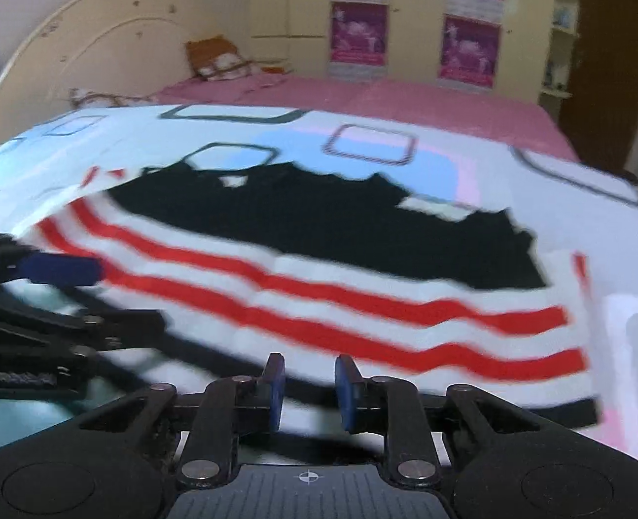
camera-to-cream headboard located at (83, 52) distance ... 105 cm
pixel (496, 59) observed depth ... 200 cm
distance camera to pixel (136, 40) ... 130 cm
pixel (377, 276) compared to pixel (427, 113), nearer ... Pixel (377, 276)
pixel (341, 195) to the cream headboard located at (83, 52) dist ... 139 cm
